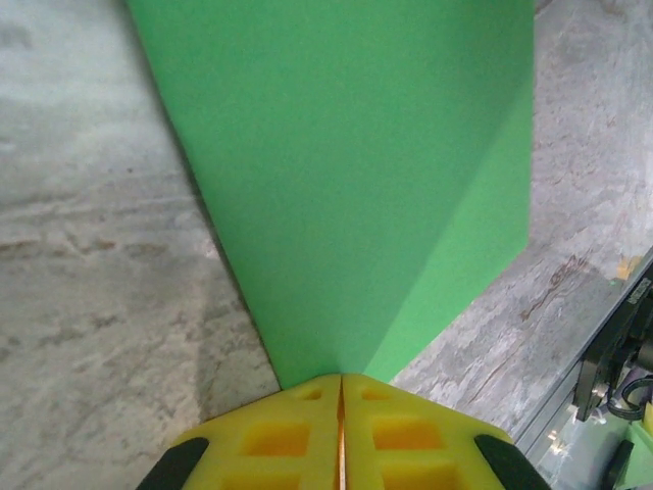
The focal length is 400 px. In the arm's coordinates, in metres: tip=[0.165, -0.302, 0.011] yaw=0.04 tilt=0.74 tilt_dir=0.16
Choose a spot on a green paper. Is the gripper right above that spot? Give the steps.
Green paper: at (347, 184)
Where the gripper would land: (334, 394)
Offset right in the picture ≈ 0.002 m
Offset up in the picture ≈ 0.050 m
Picture right, in the arm's axes = (cos(yaw), sin(yaw)) = (cos(0.04), sin(0.04)) = (0.999, 0.040)
Picture up, in the arm's axes = (-sin(yaw), cos(yaw)) = (-0.040, 0.999)
Move = offset right · picture right + offset up · picture up = 0.002 · (0.999, 0.040) + 0.050 · (-0.040, 0.999) = (0.000, 0.050) m
Goal = tip + move = (0.165, -0.302) + (0.000, 0.050) = (0.165, -0.252) m
Distance to move = √(0.000² + 0.050²) = 0.050 m
Lined up (within 0.02 m)? 0.050 ≥ 0.02, so no
